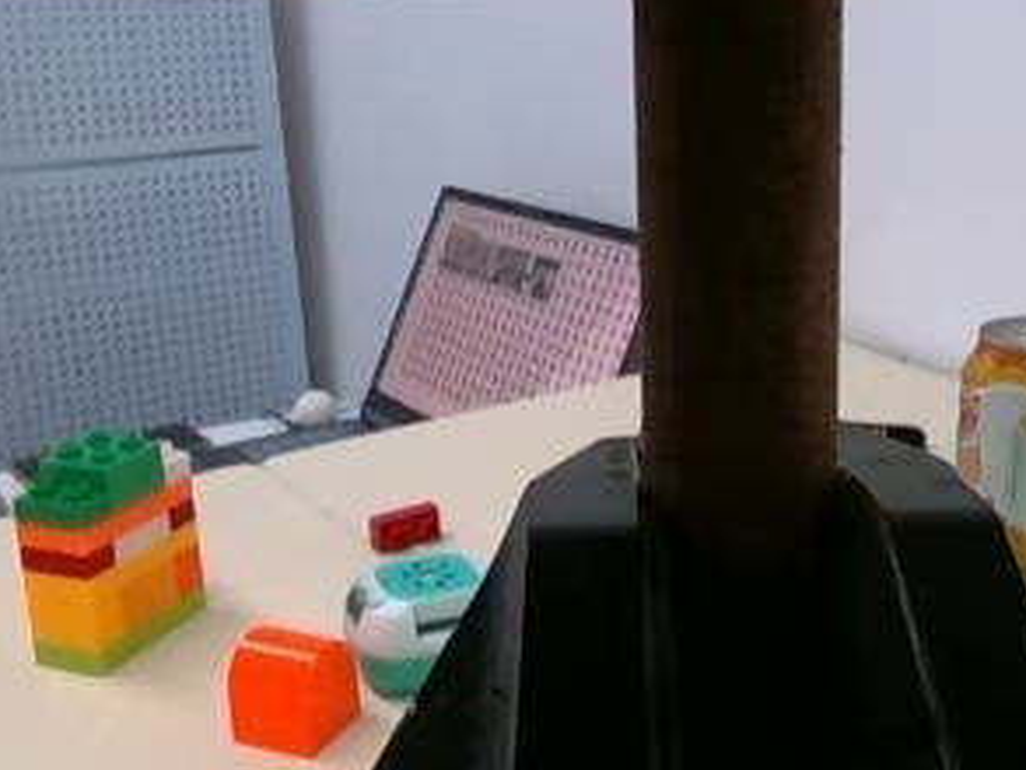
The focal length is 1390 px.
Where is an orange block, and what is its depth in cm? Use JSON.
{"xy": [292, 684], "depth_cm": 44.5}
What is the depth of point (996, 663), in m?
0.067
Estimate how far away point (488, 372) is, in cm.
109.6
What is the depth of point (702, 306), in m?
0.078
